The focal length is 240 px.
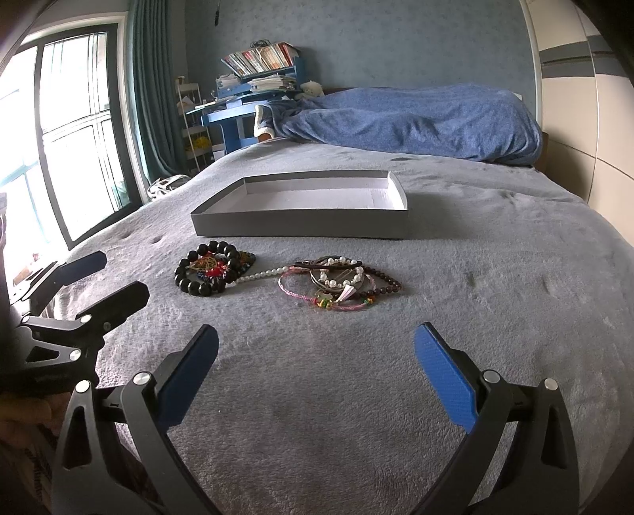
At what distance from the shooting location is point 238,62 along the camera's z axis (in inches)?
55.46

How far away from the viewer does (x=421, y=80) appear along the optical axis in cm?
129.0

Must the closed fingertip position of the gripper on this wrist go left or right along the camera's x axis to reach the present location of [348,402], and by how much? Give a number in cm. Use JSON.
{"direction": "right", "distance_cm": 1.9}

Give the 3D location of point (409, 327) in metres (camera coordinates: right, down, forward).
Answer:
(0.070, 0.049, 0.165)

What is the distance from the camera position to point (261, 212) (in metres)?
0.288

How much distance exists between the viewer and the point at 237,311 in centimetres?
19.4

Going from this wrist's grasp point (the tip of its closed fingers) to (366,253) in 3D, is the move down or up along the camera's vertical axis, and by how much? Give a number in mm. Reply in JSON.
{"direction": "up", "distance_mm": 44}

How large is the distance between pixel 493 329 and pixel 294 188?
1.328ft

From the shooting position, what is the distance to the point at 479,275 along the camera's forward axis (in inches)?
8.06

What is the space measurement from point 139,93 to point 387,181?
2.137 m

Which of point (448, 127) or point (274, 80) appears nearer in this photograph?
point (448, 127)

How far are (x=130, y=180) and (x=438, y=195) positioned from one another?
7.570 feet

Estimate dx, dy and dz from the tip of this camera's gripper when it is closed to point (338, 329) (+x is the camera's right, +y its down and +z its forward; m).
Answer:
(0.017, 0.014, 0.042)

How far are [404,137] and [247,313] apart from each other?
1015 mm

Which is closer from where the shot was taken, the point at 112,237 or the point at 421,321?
the point at 421,321

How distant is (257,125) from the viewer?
1.089 m

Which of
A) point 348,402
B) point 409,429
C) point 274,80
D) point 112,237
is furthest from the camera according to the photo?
point 274,80

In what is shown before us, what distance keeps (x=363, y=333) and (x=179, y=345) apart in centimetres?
13.9

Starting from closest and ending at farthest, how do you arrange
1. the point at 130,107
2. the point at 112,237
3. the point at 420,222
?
the point at 420,222 → the point at 112,237 → the point at 130,107

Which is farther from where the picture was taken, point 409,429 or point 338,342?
point 338,342

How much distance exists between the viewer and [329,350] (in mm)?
156

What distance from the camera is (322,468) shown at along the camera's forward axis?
89mm

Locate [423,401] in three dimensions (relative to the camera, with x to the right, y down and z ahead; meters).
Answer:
(0.064, 0.083, 0.114)

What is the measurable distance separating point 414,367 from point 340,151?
0.866 metres

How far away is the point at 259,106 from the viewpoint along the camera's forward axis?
1.047 metres

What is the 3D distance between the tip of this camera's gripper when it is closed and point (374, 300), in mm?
81

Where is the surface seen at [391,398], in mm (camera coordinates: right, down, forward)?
(45, 81, 120)
